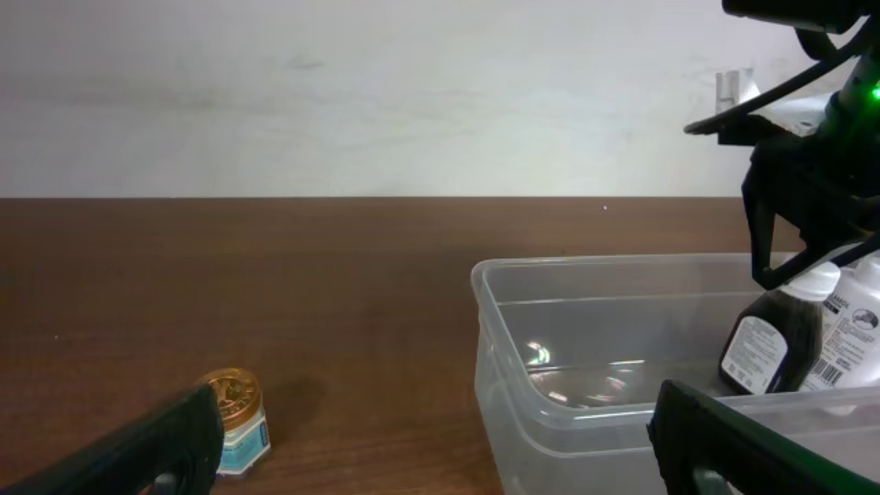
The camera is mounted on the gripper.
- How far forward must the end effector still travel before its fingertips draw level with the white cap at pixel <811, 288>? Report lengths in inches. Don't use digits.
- seven inches
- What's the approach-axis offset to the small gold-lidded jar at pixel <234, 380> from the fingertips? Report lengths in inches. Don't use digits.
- five inches
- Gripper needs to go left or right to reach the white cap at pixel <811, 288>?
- right
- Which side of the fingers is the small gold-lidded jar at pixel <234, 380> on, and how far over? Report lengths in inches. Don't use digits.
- five inches to the left
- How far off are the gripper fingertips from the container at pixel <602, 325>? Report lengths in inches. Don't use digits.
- ten inches
